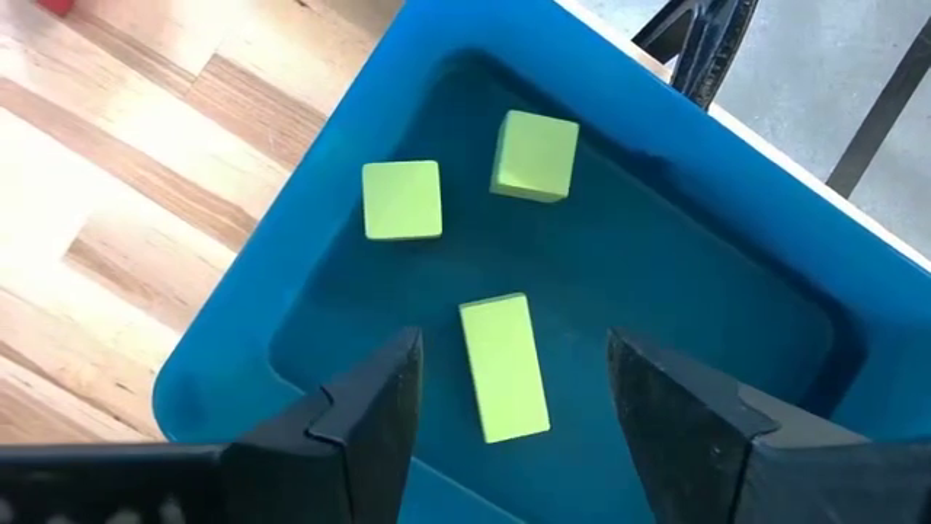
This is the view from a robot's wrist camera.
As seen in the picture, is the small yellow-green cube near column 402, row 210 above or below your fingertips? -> above
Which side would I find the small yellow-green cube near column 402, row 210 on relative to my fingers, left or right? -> left
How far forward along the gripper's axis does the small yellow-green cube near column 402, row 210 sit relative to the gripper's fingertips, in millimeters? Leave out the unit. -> 82
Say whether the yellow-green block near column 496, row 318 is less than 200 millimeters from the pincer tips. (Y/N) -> Y
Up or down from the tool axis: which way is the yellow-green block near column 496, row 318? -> down
